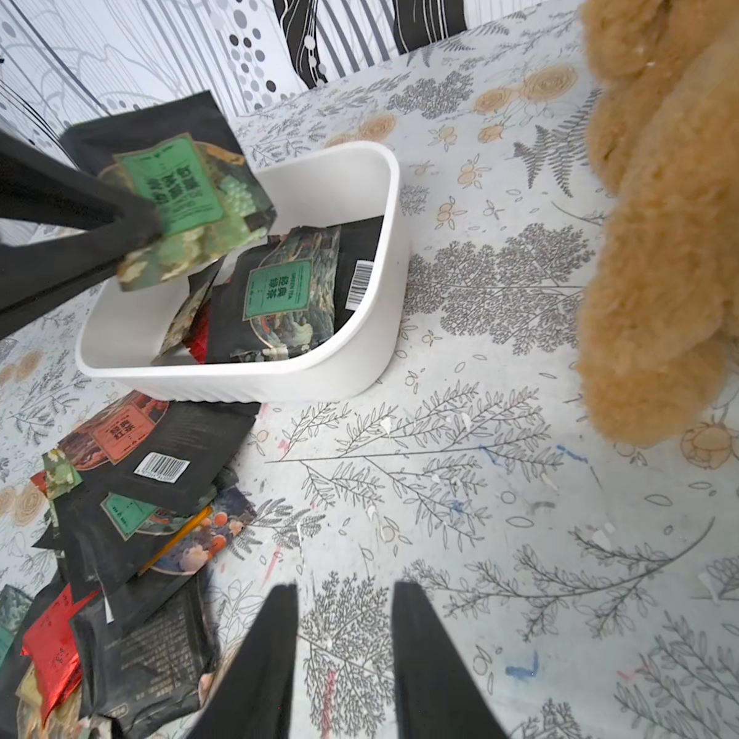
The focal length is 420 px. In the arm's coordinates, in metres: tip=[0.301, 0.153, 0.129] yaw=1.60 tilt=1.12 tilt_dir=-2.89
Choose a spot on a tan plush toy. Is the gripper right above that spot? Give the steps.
Tan plush toy: pixel (718, 223)
Where the gripper would land: (452, 642)
Error right in the image: about 0.105 m
Error up in the image: about 0.081 m
Image right, in the arm's axes = (cos(yaw), sin(yaw)) = (cos(1.60), sin(1.60)) = (-0.029, 1.000)
Image up, in the arm's axes = (-sin(yaw), cos(yaw)) = (-1.000, -0.029)
Move = error right * image right + error up * image up = 0.105 * (-0.029, 1.000) + 0.081 * (-1.000, -0.029) = (-0.084, 0.103) m
Goal = tip + move = (0.301, 0.153) + (-0.084, 0.103) = (0.217, 0.256) m
Distance to move = sqrt((-0.084)^2 + 0.103^2) = 0.133 m
Lined up (within 0.02 m)? 0.133 >= 0.02, so no
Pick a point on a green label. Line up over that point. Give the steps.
Green label: pixel (175, 185)
Where the gripper would land: (452, 642)
Error right in the image: about -0.082 m
Error up in the image: about 0.172 m
Image right, in the arm's axes = (cos(yaw), sin(yaw)) = (cos(1.60), sin(1.60)) = (-0.029, 1.000)
Image up, in the arm's axes = (-sin(yaw), cos(yaw)) = (-1.000, -0.029)
Move = error right * image right + error up * image up = -0.082 * (-0.029, 1.000) + 0.172 * (-1.000, -0.029) = (-0.170, -0.087) m
Goal = tip + move = (0.301, 0.153) + (-0.170, -0.087) = (0.131, 0.066) m
Distance to move = sqrt((-0.170)^2 + (-0.087)^2) = 0.191 m
Lined up to begin with (within 0.02 m)? 0.191 >= 0.02, so no
